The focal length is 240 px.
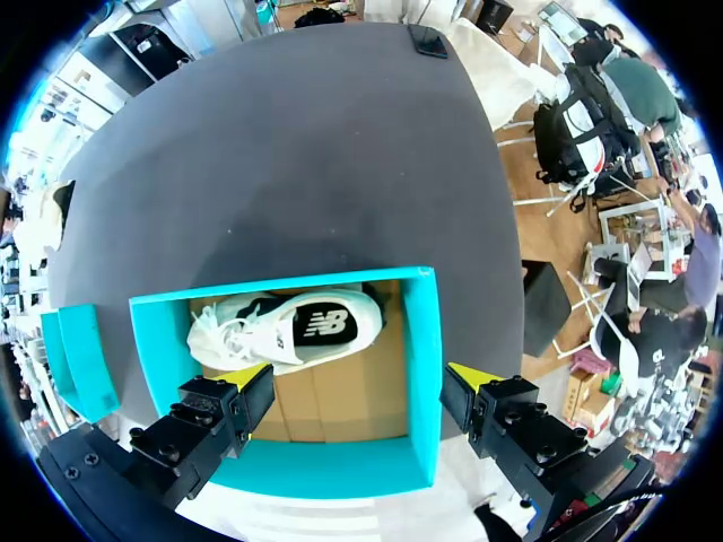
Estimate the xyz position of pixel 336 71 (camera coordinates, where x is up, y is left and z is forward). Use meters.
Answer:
(0.411, 0.047, 0.346)

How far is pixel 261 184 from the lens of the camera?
34.5 cm

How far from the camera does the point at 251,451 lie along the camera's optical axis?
0.308 m

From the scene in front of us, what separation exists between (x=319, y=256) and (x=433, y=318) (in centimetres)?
19.8

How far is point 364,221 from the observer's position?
35.2 cm

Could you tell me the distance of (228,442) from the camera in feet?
0.185

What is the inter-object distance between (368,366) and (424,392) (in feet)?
0.368

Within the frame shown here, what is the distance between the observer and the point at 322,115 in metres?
0.347

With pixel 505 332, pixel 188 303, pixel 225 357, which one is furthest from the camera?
pixel 505 332

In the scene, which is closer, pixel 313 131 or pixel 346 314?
pixel 346 314

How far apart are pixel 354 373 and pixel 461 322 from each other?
0.623ft

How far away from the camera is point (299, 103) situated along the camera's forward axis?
0.345m

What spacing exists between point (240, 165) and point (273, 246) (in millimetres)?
164

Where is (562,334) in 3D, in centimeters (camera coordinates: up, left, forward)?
(-41.1, -143.0, 120.0)

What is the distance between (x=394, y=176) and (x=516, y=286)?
28.7 cm

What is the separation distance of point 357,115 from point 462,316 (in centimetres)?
38.6

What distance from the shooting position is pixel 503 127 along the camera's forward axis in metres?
1.126

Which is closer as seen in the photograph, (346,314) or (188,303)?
(346,314)

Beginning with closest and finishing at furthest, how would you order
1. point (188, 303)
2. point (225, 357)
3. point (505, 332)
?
point (225, 357) < point (188, 303) < point (505, 332)

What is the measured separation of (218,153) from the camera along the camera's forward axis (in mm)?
340

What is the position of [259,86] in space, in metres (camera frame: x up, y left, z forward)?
(0.389, 0.205, 0.340)

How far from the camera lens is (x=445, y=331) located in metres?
0.359

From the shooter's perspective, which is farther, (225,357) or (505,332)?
(505,332)
